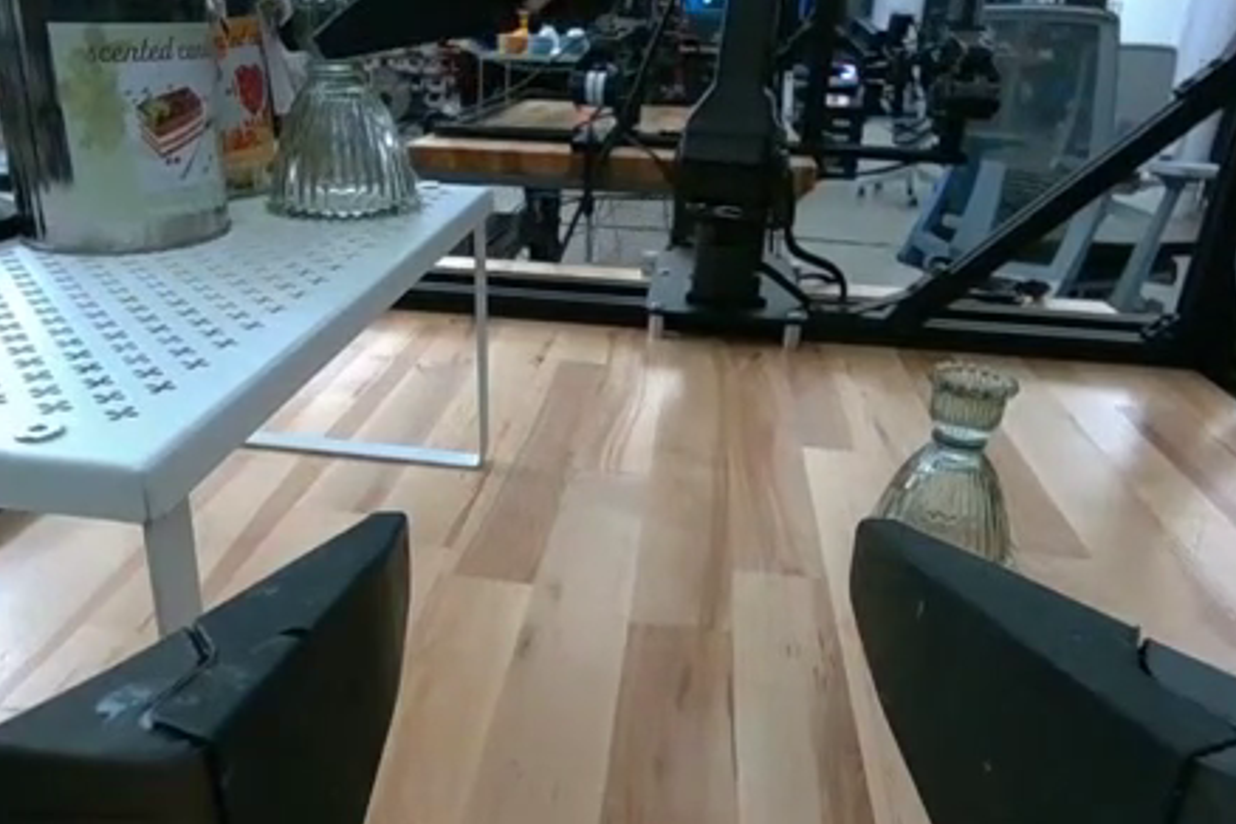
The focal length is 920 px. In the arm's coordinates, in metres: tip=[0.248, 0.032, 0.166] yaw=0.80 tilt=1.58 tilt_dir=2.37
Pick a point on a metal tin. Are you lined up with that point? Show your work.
Metal tin: pixel (103, 43)
Spot straight below the gripper: below the image
Gap right in the image ≈ -0.174 m
Gap up in the image ≈ 0.249 m
Image right, in the arm's axes = (cos(yaw), sin(yaw)) = (cos(0.80), sin(0.80)) = (0.697, 0.717)
Image up, in the arm's axes = (-sin(yaw), cos(yaw)) = (-0.717, 0.697)
Move = gap right * image right + gap up * image up = -0.174 * (0.697, 0.717) + 0.249 * (-0.717, 0.697) = (-0.300, 0.049) m
New position = tip + move = (0.248, 0.032) + (-0.300, 0.049) = (-0.052, 0.081) m
Length of the move = sqrt((-0.300)^2 + 0.049^2) = 0.304 m
Lined up (within 0.02 m)? 0.304 >= 0.02, so no
